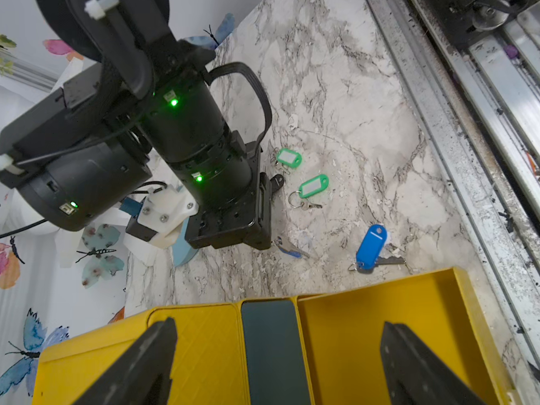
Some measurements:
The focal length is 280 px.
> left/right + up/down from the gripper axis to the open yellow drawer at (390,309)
11.6 cm right, 15.3 cm down.
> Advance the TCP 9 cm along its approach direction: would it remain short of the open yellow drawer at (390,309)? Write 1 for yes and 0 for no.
1
